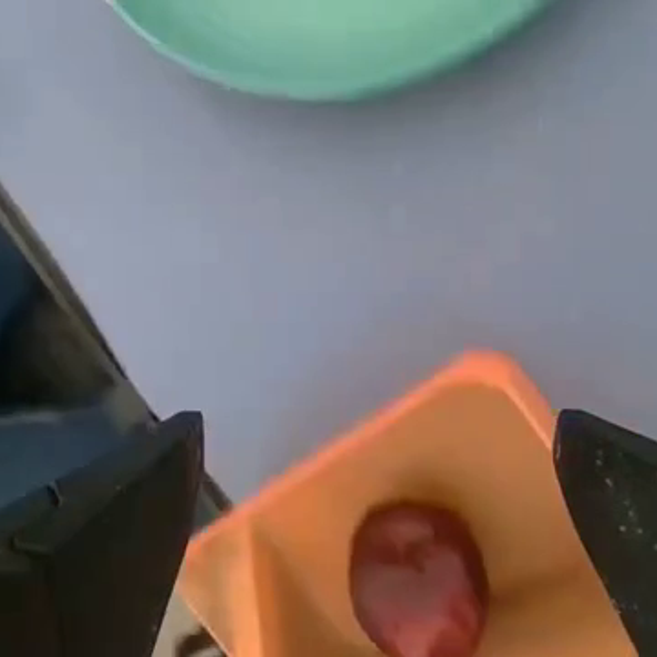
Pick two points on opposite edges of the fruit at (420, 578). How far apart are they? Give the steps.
Actual size ≈ 6.0 cm
Edge pixels: (349, 578), (486, 578)
Size in the image = 486 - 349 = 137 px
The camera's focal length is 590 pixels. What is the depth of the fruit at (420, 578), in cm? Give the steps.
Depth = focal length × actual size / size in the image = 590 × 6.0 / 137 = 25.8 cm
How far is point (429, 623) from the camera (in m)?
0.249
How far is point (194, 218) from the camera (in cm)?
30.3
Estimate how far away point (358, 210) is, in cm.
27.1
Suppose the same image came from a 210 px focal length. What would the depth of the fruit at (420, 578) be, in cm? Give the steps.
Depth = focal length × actual size / size in the image = 210 × 6.0 / 137 = 9.2 cm
